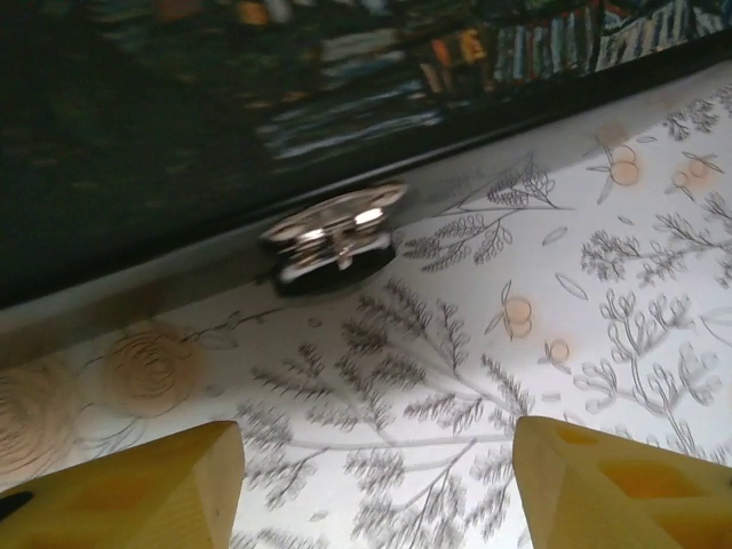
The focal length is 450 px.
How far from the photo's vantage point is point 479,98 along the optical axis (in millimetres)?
65

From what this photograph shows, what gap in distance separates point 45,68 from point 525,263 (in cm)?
13.9

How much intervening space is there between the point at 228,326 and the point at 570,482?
0.347 ft

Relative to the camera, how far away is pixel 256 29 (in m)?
0.061

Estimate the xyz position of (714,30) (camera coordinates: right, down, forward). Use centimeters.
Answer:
(5.5, -3.9, 7.1)

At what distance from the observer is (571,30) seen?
2.66 inches

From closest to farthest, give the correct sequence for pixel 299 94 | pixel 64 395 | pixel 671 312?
pixel 299 94 < pixel 64 395 < pixel 671 312

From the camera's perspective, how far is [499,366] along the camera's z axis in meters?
0.150

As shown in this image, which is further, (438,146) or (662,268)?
(662,268)

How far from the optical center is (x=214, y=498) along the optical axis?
0.258ft

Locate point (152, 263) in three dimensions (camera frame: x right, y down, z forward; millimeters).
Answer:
(-31, -2, 62)

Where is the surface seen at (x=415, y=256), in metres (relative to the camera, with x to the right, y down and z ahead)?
(0.015, -0.006, 0.150)

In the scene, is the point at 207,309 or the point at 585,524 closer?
the point at 585,524

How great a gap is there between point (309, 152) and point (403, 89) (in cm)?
1.6

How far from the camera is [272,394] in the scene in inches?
5.53

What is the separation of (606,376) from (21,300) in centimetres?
16.4

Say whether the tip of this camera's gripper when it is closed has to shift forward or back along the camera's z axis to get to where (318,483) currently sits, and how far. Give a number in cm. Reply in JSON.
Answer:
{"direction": "forward", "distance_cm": 4.6}

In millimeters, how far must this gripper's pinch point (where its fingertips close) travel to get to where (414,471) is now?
59

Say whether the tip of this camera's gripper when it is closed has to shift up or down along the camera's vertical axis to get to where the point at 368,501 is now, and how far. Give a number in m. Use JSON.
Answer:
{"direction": "down", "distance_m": 0.038}

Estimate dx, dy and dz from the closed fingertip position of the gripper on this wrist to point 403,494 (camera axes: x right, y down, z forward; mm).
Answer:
(9, 36, 49)

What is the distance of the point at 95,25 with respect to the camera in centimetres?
5.9

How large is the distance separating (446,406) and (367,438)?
2.8 cm

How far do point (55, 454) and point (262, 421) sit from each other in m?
0.061

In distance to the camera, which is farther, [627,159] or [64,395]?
[627,159]

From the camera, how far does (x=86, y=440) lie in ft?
0.435

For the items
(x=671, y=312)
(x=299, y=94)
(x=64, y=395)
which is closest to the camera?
(x=299, y=94)

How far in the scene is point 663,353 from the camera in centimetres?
15.8
